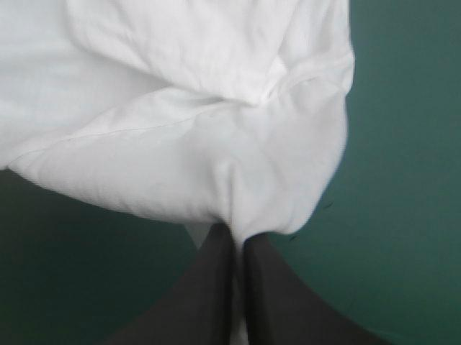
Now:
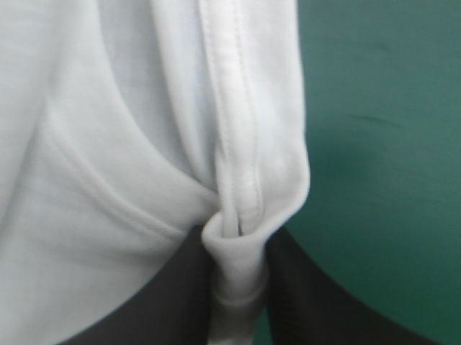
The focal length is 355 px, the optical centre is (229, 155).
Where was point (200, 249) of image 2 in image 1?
on the gripper
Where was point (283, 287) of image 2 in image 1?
on the gripper
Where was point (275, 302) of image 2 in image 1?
on the gripper
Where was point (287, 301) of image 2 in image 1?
on the gripper
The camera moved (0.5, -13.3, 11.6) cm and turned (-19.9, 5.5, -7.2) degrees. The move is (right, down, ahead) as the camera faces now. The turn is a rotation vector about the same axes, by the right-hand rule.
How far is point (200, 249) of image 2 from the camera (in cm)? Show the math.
In image 1: it moves with the camera, so can't triangulate
Estimated depth ≈ 10.0 cm
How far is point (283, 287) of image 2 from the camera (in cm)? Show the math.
In image 1: it moves with the camera, so can't triangulate
Estimated depth ≈ 8.5 cm
